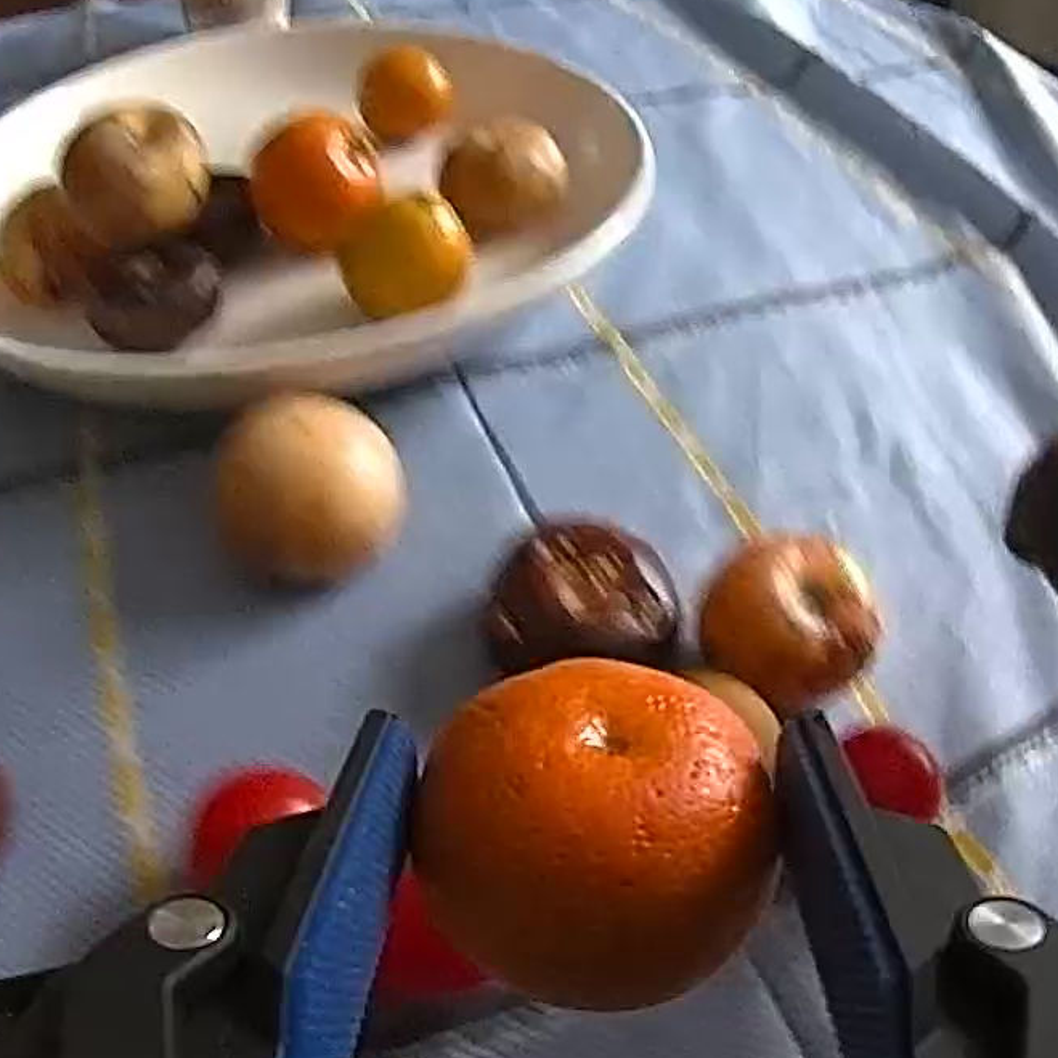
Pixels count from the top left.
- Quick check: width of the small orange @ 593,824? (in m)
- Somewhere near 0.042 metres.
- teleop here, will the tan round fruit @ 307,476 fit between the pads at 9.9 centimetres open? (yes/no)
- yes
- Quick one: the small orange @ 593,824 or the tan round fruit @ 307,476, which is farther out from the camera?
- It's the tan round fruit.
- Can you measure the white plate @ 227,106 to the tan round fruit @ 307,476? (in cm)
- Looks like 25.3 centimetres.
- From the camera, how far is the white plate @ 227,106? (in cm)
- Approximately 37.9 centimetres.
